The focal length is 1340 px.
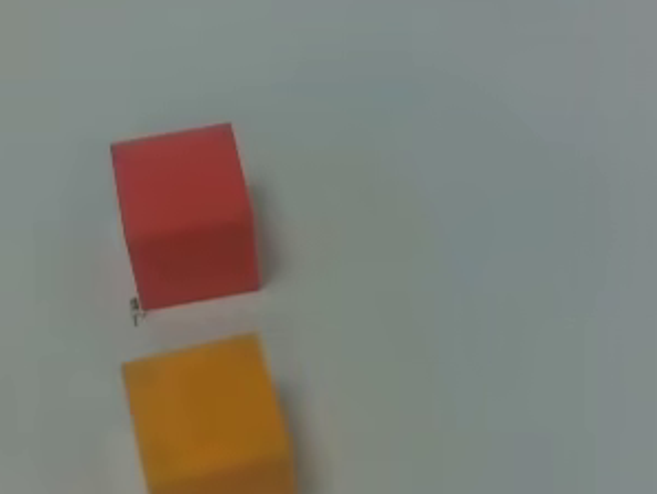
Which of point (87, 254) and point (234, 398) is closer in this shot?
point (234, 398)

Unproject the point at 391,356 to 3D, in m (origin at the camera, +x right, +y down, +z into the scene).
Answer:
(0.020, 0.036, 0.438)

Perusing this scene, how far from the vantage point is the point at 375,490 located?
0.41m

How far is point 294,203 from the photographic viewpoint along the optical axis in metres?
0.48

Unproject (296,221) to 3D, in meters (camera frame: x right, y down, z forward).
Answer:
(-0.011, -0.009, 0.476)

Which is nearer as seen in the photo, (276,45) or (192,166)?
(192,166)

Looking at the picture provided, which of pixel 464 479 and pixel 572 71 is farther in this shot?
pixel 572 71

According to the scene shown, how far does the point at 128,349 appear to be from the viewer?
17.35 inches

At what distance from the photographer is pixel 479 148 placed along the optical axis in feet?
1.63

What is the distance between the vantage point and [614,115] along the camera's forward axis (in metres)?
0.51

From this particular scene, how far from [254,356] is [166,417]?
1.26 inches

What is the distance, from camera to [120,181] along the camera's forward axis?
1.390 ft

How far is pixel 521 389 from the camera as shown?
1.411 ft

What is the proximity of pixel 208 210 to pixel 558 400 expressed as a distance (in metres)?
0.13

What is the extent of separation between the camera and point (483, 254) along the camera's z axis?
1.528 feet

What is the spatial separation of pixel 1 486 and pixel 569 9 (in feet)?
0.96

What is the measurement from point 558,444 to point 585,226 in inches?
3.56

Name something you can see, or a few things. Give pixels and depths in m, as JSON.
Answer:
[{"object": "red block", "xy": [181, 215], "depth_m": 0.415}]
